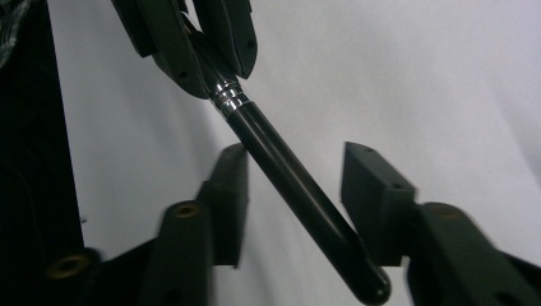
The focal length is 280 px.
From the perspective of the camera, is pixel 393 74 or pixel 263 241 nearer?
pixel 263 241

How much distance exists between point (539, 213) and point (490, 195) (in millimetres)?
32

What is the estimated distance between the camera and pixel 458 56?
0.625 feet

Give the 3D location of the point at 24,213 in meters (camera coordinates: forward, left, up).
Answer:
(0.165, 0.147, -0.037)

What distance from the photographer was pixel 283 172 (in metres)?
0.079

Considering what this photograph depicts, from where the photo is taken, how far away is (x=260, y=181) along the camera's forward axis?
0.521ft

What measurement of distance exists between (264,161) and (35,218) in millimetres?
164

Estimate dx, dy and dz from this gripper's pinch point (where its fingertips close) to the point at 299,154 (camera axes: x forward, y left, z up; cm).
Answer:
(5.2, -0.8, 0.5)

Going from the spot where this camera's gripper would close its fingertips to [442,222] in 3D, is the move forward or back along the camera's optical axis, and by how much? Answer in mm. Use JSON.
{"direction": "back", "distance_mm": 50}

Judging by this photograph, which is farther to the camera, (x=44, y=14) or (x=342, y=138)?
(x=44, y=14)

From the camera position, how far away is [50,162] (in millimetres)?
194

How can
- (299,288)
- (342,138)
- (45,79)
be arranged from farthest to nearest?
(45,79) > (342,138) > (299,288)

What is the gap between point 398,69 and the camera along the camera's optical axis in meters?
0.184

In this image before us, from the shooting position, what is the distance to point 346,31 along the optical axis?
0.186 m

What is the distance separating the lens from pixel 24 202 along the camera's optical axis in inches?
6.72

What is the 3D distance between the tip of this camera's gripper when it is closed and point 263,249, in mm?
62

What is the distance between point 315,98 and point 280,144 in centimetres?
10.0

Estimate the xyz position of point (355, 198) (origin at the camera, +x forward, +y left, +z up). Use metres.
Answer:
(0.086, -0.026, -0.014)

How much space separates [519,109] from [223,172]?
0.706 ft

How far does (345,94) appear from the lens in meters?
0.176

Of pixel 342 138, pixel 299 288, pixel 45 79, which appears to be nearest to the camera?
pixel 299 288

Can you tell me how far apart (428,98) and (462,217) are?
140 millimetres

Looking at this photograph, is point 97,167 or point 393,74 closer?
point 97,167

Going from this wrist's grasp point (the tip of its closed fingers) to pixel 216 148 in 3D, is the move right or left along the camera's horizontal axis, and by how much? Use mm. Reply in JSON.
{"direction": "left", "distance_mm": 40}

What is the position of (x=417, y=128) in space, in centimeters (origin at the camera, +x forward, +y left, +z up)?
(17.6, -9.4, 1.6)

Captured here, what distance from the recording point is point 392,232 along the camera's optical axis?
0.071 meters
